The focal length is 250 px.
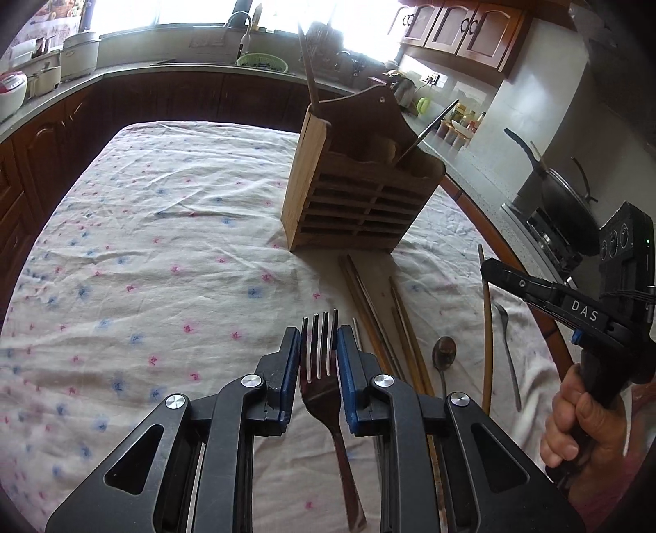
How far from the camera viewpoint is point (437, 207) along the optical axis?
47.6cm

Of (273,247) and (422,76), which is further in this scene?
(422,76)

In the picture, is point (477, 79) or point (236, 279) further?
point (477, 79)

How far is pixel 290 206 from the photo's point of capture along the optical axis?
259 millimetres

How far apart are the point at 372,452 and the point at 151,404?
163 mm

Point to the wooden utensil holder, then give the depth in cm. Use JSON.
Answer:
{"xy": [361, 197], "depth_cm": 23.2}

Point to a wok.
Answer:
(562, 197)

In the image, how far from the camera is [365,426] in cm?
6.2

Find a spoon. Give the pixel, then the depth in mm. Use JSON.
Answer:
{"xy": [444, 352], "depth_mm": 219}

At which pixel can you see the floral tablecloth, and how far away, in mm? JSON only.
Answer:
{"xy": [143, 254], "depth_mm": 199}

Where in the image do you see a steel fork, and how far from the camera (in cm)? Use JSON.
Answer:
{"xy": [323, 369], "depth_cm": 11.7}

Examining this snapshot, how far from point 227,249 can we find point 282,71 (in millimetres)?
1413

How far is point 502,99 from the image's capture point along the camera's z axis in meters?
0.631

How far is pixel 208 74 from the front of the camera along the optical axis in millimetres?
861

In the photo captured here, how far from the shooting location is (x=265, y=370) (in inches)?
3.25

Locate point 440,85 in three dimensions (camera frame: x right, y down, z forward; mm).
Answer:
(804, -1180, 1164)

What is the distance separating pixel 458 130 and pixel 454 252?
2.988 feet

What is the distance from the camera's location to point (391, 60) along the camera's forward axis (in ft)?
4.665

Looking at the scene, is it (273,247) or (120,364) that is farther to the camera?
(273,247)

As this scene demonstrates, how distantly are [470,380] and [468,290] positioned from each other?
0.484ft

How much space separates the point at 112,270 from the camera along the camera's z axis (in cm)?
17.6

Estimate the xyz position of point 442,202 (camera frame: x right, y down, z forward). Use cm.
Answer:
(28.6, -15.0, 50.8)
